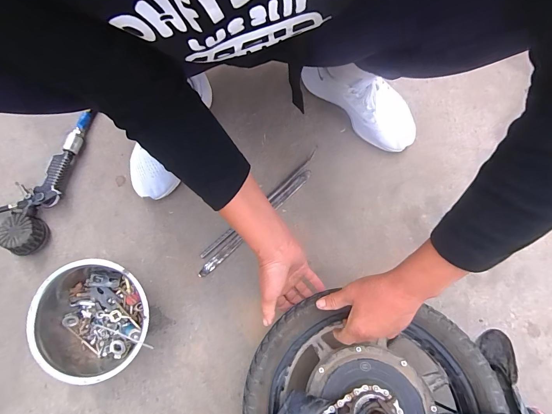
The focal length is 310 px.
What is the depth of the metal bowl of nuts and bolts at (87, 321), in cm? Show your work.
Opposite edges: (86, 259), (86, 386)
True span ≈ 21.3 cm
Apparent span = 386 - 259 = 127 px
Distance from the camera = focal length * true span / apparent span = 310 * 21.3 / 127 = 52.0 cm
